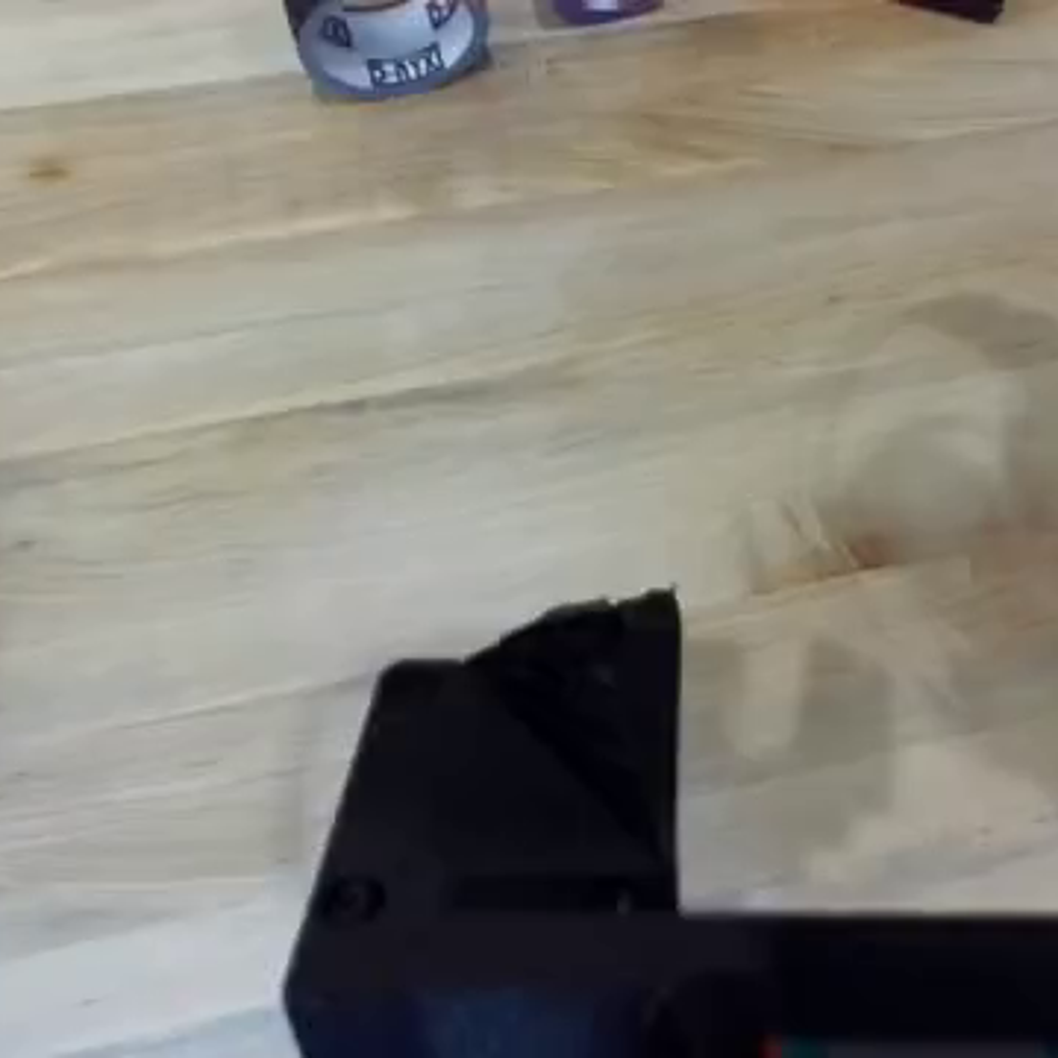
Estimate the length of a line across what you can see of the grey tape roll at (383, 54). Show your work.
True size ≈ 9.4 cm
Edges: (298, 49), (486, 49)
Apparent size = 486 − 298 = 188 px
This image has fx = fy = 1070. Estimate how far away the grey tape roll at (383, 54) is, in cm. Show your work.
Distance from the camera = focal length × true size ÷ apparent size = 1070 × 9.4 ÷ 188 = 53.5 cm
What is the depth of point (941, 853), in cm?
53.0
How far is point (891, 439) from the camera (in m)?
0.564
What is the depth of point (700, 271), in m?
0.569
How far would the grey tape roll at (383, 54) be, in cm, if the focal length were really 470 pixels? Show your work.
Distance from the camera = focal length × true size ÷ apparent size = 470 × 9.4 ÷ 188 = 23.5 cm
